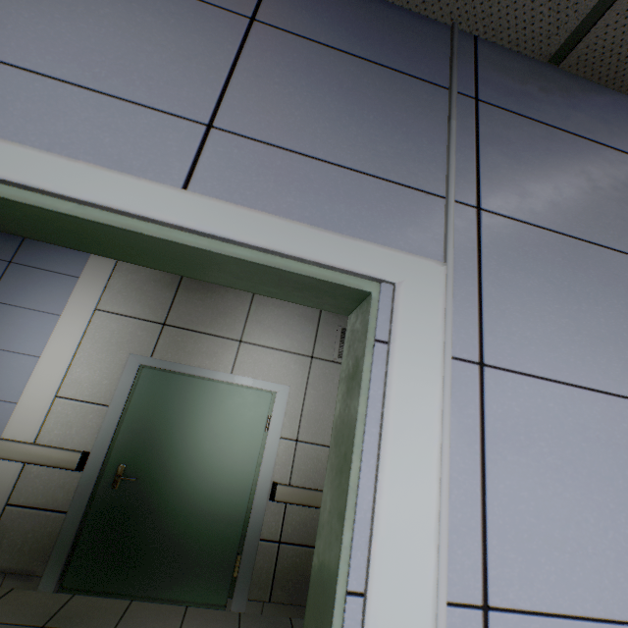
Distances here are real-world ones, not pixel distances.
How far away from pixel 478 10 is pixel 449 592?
182 centimetres

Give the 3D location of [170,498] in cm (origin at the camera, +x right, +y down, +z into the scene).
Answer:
(-147, 189, 321)

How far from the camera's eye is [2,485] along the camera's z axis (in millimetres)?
2965

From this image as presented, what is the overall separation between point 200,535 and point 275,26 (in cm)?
397

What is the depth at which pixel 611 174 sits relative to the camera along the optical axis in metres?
1.16

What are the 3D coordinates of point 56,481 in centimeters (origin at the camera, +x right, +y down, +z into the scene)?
(-253, 164, 308)

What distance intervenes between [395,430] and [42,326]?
4.25 meters

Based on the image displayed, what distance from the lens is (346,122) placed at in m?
0.96

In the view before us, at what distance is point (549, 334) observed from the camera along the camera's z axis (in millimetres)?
863

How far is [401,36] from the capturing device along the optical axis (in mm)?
1159

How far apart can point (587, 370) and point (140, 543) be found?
3.88 meters

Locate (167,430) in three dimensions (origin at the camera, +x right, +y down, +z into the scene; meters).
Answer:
(-1.59, 1.26, 3.40)

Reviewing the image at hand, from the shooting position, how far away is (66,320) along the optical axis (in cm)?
353

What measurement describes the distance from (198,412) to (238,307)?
1.33m

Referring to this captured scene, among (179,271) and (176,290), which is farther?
(176,290)

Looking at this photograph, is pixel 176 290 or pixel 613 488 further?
pixel 176 290

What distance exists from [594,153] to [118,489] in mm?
4305

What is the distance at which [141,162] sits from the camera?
773 mm

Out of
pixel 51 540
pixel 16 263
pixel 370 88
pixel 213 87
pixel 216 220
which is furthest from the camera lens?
pixel 16 263

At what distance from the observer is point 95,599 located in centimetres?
283

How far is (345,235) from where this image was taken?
0.83m

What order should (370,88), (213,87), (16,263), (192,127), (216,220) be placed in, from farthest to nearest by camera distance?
(16,263) > (370,88) > (213,87) > (192,127) > (216,220)

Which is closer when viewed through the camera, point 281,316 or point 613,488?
point 613,488
